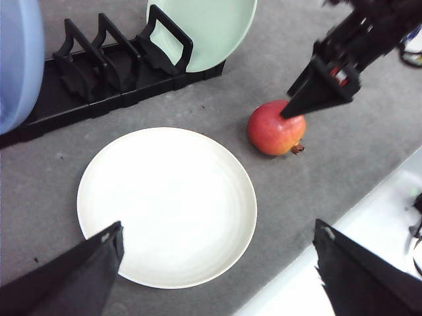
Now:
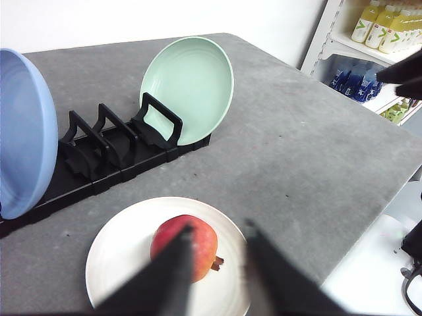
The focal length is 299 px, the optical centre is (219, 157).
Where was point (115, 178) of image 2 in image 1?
[115, 101]
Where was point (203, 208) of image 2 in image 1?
[208, 144]
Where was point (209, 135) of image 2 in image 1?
[222, 64]
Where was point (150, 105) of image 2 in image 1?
[157, 21]
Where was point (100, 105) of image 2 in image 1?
[100, 14]
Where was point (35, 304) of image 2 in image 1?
[24, 225]
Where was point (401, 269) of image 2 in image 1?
[411, 227]
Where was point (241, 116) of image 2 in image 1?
[261, 46]
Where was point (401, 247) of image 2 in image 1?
[413, 205]
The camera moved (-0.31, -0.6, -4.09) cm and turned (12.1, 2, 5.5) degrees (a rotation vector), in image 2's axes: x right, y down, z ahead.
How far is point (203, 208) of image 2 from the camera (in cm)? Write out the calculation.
In image 1: (208, 144)
Lens distortion: small
Without the rotation = (208, 144) rotated by (-12.1, -2, -5.5) degrees = (199, 209)
Parallax in x = 199 - 203 = -4 px, too small to triangulate
Depth by eye ~ 44.2 cm
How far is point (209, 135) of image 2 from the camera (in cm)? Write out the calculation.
In image 1: (222, 64)
Lens distortion: small
Without the rotation = (222, 64) rotated by (-12.1, -2, -5.5) degrees = (206, 130)
Parallax in y = 130 - 135 = -5 px, too small to triangulate
Depth by eye ~ 58.4 cm
